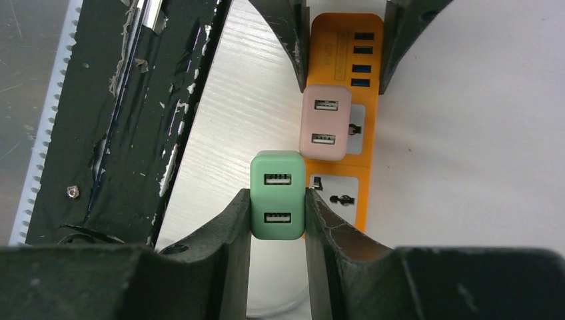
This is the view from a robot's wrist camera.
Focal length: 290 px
The physical length of the plug at (277, 183) comes to roughly 41 millimeters.
A grasp on the plug at (277, 183) requires a jaw opening of about 24 millimeters.
Out of the orange socket strip and the plug at (277, 183), closest to the camera is the plug.
